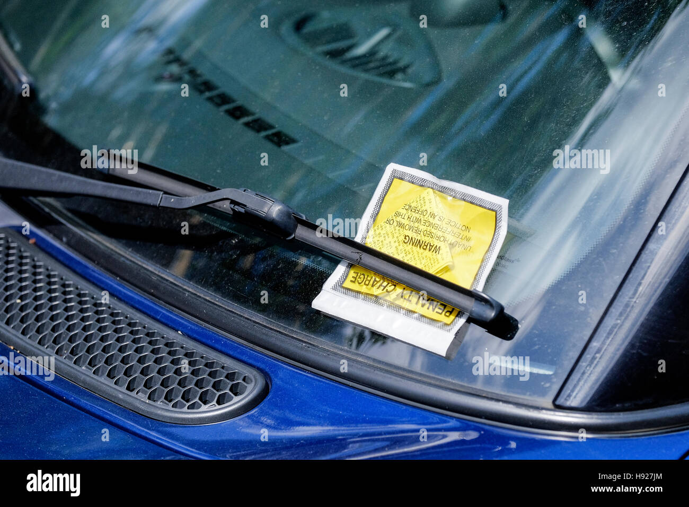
Does the parking ticket at pixel x=424, y=243 stretch wider than 7 inches?
A. No
B. Yes
Answer: A
